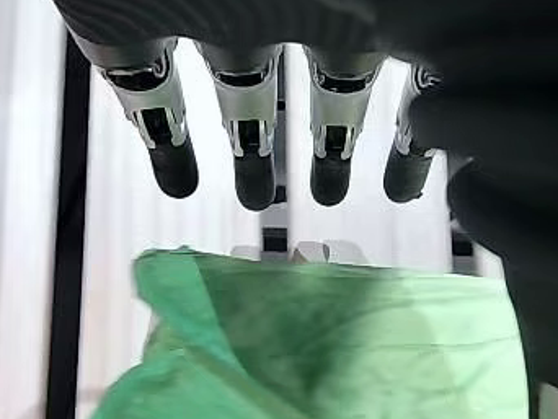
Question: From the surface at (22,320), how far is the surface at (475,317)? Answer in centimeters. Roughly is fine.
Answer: The distance is about 17 centimeters.

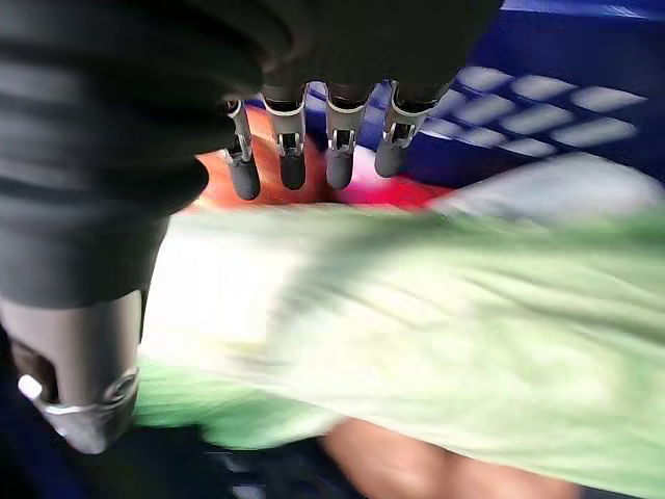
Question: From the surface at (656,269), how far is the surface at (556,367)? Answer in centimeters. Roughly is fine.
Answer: The distance is about 5 centimeters.

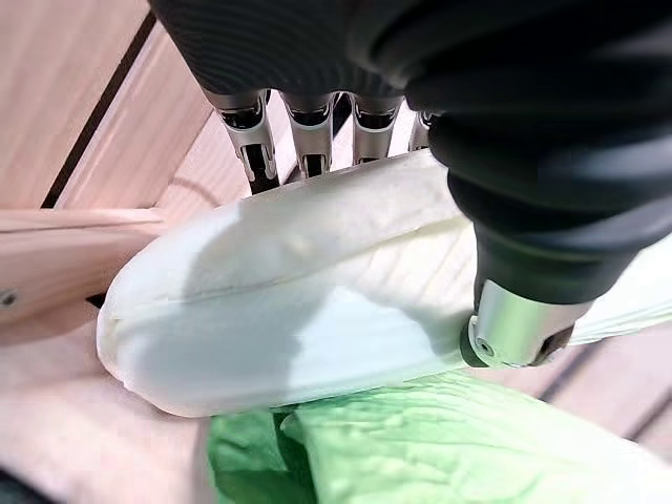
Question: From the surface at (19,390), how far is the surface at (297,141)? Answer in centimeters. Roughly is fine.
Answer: The distance is about 13 centimeters.

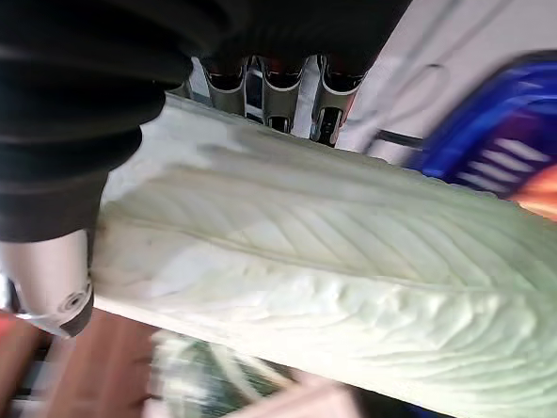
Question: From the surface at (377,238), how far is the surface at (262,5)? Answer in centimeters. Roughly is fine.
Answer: The distance is about 7 centimeters.

